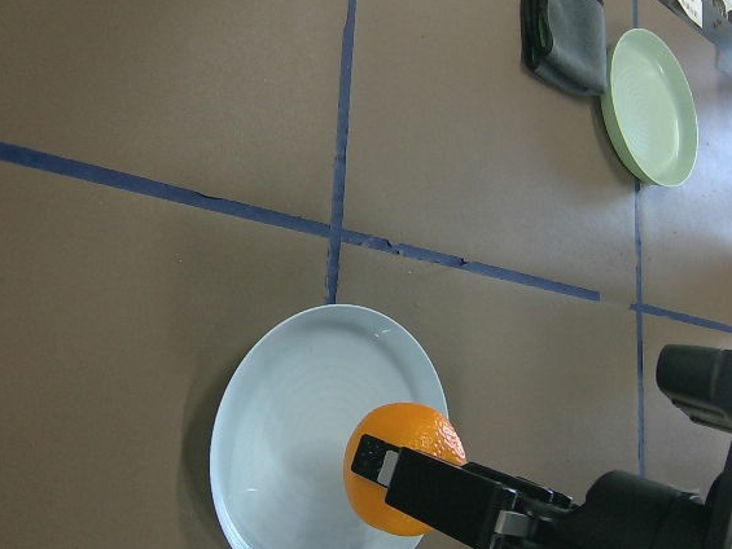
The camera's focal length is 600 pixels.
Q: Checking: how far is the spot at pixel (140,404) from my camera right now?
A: 34.3 cm.
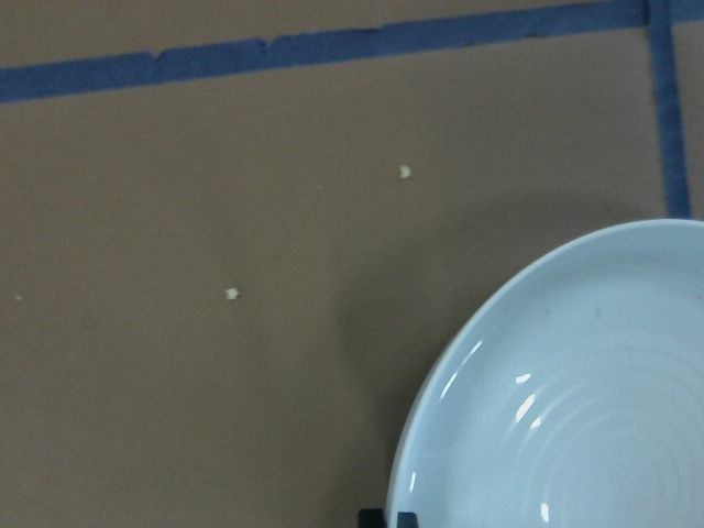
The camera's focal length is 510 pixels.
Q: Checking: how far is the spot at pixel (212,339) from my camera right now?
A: 15.8 cm.
